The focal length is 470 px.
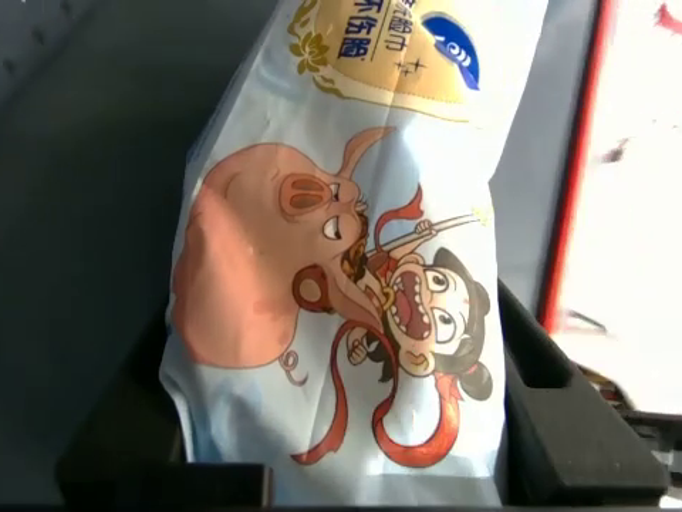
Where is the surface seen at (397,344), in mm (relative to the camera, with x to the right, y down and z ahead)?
(9, 14, 75)

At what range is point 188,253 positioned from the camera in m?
0.083

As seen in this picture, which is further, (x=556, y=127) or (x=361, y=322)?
(x=556, y=127)

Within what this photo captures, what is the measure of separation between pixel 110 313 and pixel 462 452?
193 mm

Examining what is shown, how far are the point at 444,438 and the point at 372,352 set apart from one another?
0.65 inches

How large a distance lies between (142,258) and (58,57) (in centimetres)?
13.5

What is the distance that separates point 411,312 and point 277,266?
0.025 m

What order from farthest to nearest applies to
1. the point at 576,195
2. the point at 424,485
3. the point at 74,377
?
the point at 576,195, the point at 74,377, the point at 424,485

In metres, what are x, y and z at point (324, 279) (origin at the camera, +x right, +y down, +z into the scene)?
(-0.003, 0.004, 0.081)

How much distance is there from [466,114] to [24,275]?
22.1 cm

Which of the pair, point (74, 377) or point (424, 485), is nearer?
point (424, 485)

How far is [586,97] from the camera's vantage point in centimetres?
29.9

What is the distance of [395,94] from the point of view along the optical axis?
3.77 inches

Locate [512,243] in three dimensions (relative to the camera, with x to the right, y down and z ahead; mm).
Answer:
(86, -6, 247)

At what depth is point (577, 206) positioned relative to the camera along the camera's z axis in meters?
0.265

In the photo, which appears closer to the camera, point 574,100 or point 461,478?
point 461,478

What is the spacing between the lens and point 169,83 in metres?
0.267

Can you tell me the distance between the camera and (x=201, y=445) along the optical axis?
7.4 cm

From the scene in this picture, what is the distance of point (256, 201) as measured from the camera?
0.287ft

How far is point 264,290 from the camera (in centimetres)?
8.1

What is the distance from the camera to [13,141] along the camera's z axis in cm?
23.4

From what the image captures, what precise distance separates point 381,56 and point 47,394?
0.656ft

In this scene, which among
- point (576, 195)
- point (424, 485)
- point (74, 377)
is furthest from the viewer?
point (576, 195)
